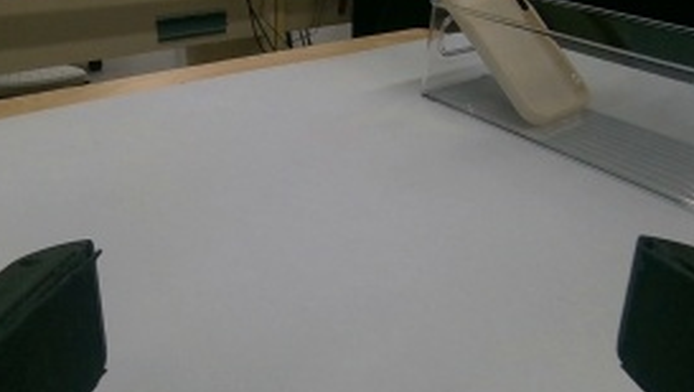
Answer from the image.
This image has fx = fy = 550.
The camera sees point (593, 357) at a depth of 215 millimeters.
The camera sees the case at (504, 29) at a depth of 426 millimeters.
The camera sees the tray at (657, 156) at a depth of 376 millimeters.
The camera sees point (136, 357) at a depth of 193 millimeters.
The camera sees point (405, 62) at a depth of 535 millimeters.
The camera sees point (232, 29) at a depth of 1611 millimeters.
